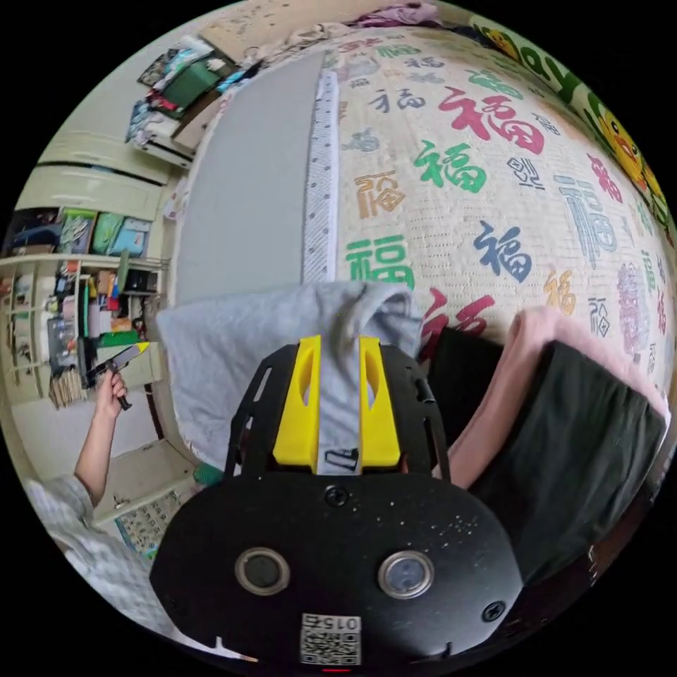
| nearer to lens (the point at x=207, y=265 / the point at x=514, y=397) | The point at x=514, y=397. |
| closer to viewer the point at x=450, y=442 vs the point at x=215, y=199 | The point at x=450, y=442. |
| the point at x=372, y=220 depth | 22.3cm. |
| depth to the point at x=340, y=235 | 24.0cm. |
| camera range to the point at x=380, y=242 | 22.4cm. |
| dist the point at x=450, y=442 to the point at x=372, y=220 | 27.1cm. |
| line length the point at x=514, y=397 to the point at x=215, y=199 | 58.3cm. |
